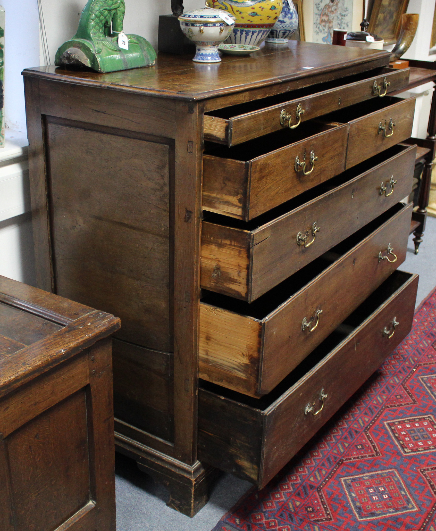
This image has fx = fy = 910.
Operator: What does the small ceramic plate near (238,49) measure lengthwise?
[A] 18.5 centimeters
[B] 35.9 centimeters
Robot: A
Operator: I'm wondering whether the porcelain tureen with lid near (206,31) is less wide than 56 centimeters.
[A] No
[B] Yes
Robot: B
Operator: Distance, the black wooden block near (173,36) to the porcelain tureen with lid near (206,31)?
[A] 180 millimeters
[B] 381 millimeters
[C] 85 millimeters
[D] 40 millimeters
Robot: B
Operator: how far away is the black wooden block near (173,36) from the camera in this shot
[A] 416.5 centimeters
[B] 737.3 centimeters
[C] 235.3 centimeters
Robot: A
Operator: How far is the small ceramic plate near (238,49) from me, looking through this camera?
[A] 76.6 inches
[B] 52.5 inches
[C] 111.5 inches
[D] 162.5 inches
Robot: D
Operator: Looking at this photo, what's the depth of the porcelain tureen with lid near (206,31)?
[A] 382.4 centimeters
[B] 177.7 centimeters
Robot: A
